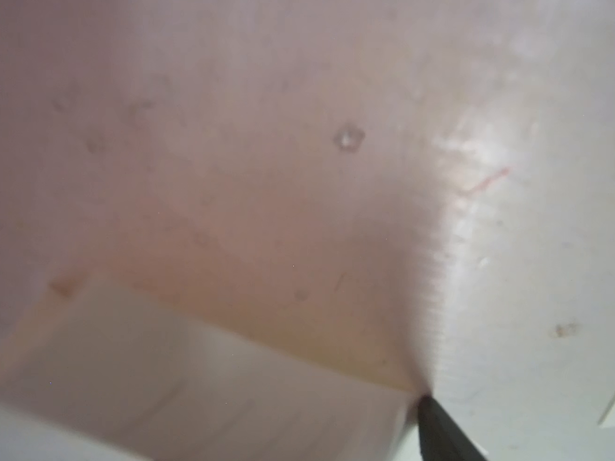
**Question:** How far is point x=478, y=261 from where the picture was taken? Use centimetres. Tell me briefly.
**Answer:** Close to 6.5 cm.

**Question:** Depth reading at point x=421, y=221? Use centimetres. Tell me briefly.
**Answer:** 6.1 cm from the camera.

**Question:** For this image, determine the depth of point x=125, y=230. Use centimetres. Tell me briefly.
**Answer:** Close to 6.4 cm.

